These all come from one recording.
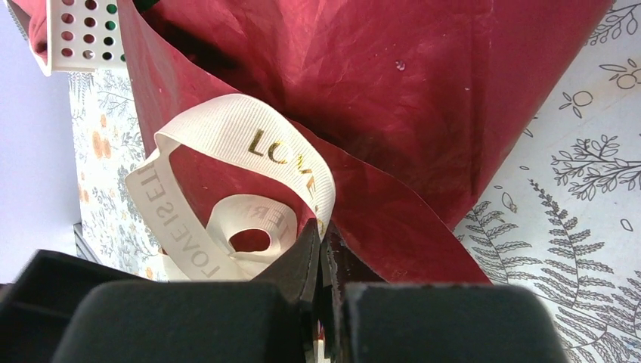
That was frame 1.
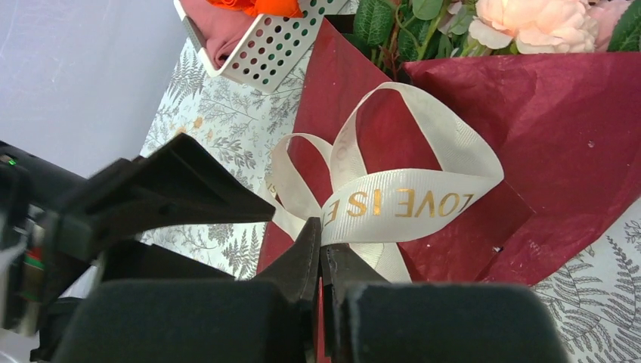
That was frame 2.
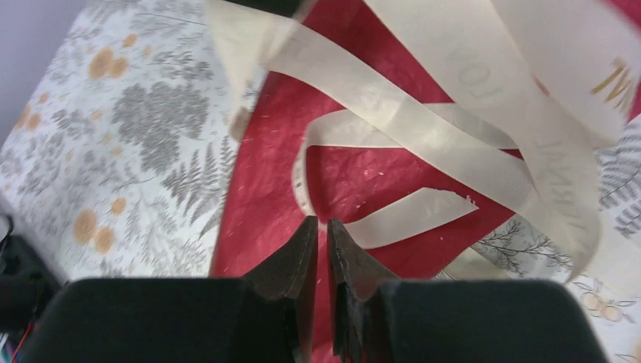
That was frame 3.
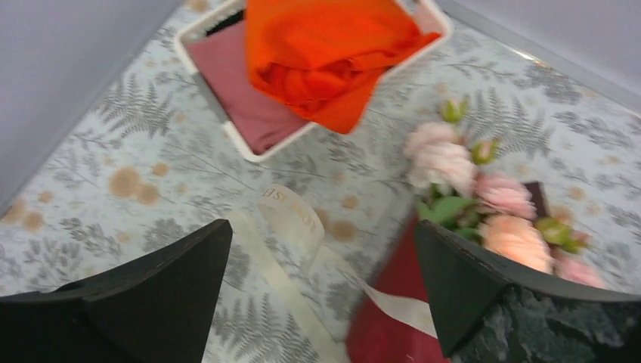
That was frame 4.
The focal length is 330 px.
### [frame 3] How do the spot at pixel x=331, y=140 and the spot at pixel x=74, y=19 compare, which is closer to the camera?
Between the spot at pixel x=331, y=140 and the spot at pixel x=74, y=19, the one that comes first in depth is the spot at pixel x=331, y=140.

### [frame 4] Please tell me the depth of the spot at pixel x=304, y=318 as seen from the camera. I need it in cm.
The spot at pixel x=304, y=318 is at a depth of 41.5cm.

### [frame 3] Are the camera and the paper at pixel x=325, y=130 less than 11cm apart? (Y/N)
N

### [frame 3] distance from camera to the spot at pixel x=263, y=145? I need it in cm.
Looking through the camera, the spot at pixel x=263, y=145 is about 22.1cm away.

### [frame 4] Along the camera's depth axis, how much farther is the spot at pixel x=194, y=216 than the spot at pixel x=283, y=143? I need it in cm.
The additional distance from the camera to the spot at pixel x=194, y=216, beyond the spot at pixel x=283, y=143, is 7.5cm.

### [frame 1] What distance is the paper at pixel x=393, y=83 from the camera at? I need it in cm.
By my estimate, the paper at pixel x=393, y=83 is 11.6cm from the camera.

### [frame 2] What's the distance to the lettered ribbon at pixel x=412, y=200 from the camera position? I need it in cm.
From where the picture was taken, the lettered ribbon at pixel x=412, y=200 is about 11.9cm away.

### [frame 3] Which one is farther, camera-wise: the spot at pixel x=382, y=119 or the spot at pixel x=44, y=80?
Of the spot at pixel x=382, y=119 and the spot at pixel x=44, y=80, the one sitting further away is the spot at pixel x=44, y=80.

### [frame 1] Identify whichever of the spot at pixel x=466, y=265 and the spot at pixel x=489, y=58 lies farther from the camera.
Between the spot at pixel x=489, y=58 and the spot at pixel x=466, y=265, the one that lies farther from the camera is the spot at pixel x=466, y=265.

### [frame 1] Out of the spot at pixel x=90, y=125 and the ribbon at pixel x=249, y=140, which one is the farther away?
Of the two, the spot at pixel x=90, y=125 and the ribbon at pixel x=249, y=140, the farther is the spot at pixel x=90, y=125.

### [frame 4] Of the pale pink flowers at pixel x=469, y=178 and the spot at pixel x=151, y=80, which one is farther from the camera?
Out of the spot at pixel x=151, y=80 and the pale pink flowers at pixel x=469, y=178, the one further from the camera is the spot at pixel x=151, y=80.

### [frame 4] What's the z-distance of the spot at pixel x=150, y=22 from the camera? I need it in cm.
The spot at pixel x=150, y=22 sits 52.4cm from the camera.

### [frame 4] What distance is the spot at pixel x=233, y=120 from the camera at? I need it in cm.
The z-distance from the camera to the spot at pixel x=233, y=120 is 38.6cm.

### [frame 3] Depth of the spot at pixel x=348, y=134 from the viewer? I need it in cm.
The spot at pixel x=348, y=134 appears at a camera distance of 20.0cm.

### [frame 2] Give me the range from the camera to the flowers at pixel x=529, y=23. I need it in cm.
Seen from the camera, the flowers at pixel x=529, y=23 lie at a depth of 17.2cm.

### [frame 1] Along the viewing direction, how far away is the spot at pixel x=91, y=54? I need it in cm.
Relative to the camera, the spot at pixel x=91, y=54 sits at a depth of 29.9cm.

